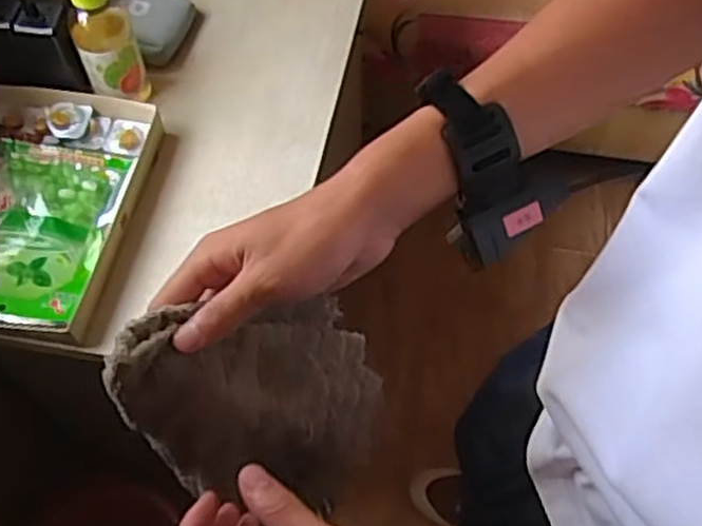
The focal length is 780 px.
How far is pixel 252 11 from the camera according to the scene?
1062 mm

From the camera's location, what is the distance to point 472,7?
56.72 inches

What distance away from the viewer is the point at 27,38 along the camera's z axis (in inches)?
34.92

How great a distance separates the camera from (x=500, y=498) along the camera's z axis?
1.869ft

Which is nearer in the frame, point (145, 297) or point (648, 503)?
point (648, 503)

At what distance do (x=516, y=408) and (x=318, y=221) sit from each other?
29.2 cm

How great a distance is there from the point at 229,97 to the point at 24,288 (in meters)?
0.35

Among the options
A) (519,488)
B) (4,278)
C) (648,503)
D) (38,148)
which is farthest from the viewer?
(38,148)

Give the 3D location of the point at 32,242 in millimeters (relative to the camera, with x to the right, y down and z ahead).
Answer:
(-333, -21, 822)

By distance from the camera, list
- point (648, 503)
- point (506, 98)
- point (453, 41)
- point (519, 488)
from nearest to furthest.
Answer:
point (648, 503)
point (506, 98)
point (519, 488)
point (453, 41)

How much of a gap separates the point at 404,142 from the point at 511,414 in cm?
29.7

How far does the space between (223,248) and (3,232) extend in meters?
0.51

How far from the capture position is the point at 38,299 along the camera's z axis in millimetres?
809

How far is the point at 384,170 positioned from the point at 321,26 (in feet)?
2.30

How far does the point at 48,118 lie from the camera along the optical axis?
0.93 meters

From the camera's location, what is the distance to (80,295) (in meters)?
0.81

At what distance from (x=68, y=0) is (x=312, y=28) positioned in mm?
312

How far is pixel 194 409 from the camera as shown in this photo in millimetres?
426

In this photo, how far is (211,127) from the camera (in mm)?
963

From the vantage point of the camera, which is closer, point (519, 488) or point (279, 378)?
point (279, 378)

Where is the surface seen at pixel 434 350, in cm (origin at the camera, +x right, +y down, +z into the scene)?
(16.8, 17.6, 155.0)

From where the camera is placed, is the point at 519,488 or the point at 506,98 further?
the point at 519,488

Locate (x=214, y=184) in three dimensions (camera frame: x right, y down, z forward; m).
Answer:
(-0.160, -0.092, 0.918)
